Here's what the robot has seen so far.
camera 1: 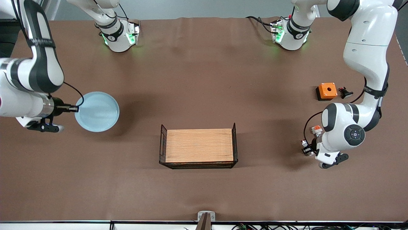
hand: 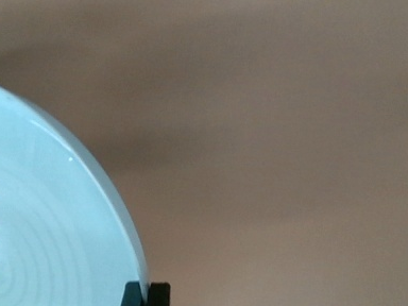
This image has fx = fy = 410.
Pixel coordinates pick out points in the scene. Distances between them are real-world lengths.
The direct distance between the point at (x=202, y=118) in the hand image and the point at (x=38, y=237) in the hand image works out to 19 centimetres.
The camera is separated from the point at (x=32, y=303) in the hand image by 19 centimetres.
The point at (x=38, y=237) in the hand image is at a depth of 18 centimetres.
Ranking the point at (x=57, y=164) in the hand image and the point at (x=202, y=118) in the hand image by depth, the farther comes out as the point at (x=202, y=118) in the hand image.
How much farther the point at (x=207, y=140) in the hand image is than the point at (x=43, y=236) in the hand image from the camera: 18 centimetres.
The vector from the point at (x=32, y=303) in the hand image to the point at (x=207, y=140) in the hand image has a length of 20 centimetres.
